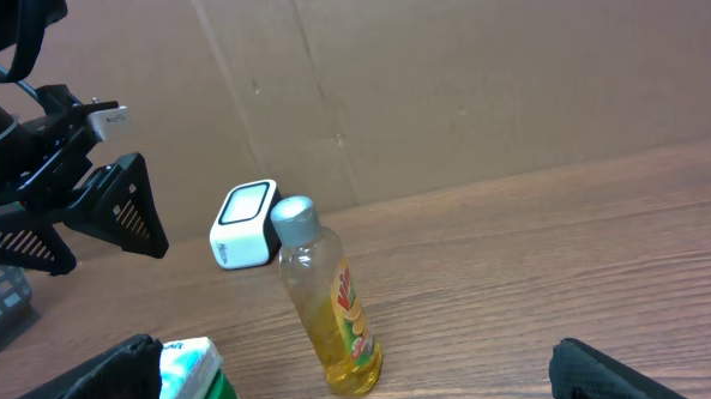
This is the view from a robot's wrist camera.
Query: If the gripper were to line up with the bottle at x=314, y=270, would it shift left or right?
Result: left
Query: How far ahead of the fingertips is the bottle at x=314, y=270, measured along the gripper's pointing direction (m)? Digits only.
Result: 0.160
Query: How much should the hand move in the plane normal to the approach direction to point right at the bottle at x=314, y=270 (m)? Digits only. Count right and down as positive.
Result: -0.037, 0.078
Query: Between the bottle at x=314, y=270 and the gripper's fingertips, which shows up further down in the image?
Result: the gripper's fingertips
